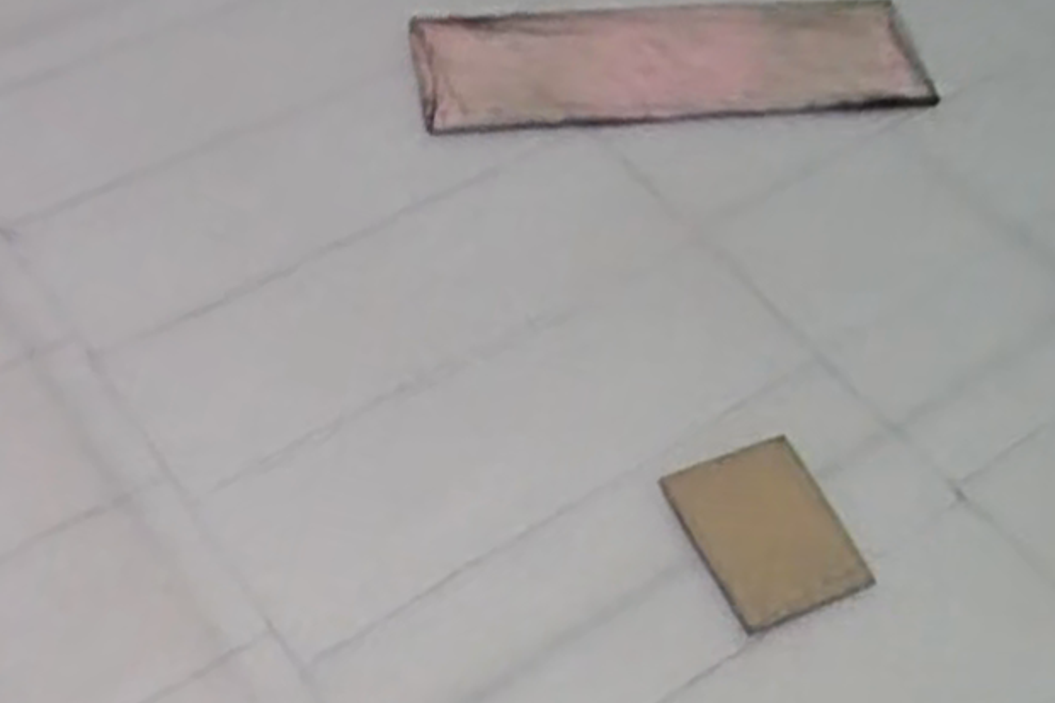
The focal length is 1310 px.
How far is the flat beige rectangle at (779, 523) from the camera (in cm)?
50.2
